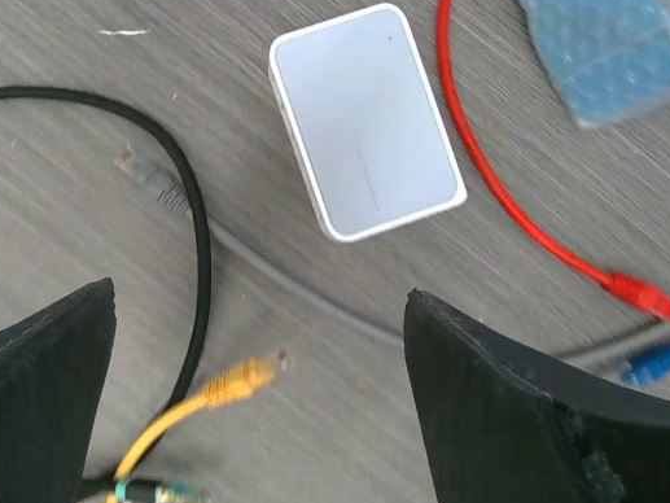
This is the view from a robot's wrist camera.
the spot at (242, 372) camera depth (cm) = 24.8
depth to the spot at (640, 29) (cm) = 24.7
the spot at (538, 47) camera range (cm) = 29.6
distance from camera to the spot at (421, 11) (cm) = 29.5
depth of the spot at (109, 49) (cm) = 27.0
which farther the spot at (332, 30) vs the spot at (0, 353) = spot at (332, 30)
